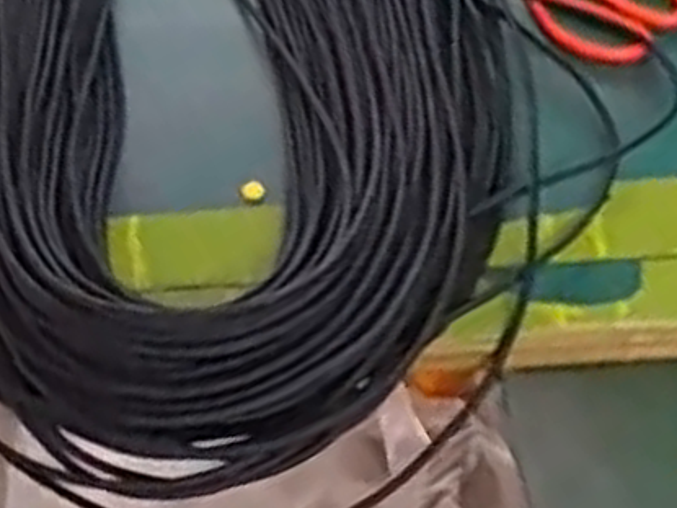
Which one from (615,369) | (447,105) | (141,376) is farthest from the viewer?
(447,105)

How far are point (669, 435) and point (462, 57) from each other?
0.21 metres

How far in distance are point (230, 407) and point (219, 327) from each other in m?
0.03

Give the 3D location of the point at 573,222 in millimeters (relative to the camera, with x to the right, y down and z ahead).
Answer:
(104, -15, 537)

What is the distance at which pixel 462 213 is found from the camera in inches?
19.91

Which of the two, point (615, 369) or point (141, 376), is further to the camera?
point (615, 369)

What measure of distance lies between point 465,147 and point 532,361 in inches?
4.07

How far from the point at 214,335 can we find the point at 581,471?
156 millimetres

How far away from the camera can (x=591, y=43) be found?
2.026ft

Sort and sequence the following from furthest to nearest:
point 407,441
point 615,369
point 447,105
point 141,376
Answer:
point 407,441
point 447,105
point 615,369
point 141,376

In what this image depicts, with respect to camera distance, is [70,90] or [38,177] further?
[70,90]

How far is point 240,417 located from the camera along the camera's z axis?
0.44 metres

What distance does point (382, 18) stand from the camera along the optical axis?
603 millimetres

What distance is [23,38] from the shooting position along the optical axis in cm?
59.2

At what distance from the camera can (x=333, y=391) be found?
44.4 centimetres

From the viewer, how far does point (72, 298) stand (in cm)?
44.3

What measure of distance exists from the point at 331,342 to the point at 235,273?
8.8cm

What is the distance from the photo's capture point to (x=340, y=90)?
571 mm

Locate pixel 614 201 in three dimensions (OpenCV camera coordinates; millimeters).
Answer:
(122, -24, 538)

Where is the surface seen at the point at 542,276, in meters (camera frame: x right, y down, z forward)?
(0.085, 0.009, 0.508)

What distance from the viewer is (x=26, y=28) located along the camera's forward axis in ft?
1.97

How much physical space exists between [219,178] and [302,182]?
4.2cm

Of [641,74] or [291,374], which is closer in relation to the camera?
[291,374]
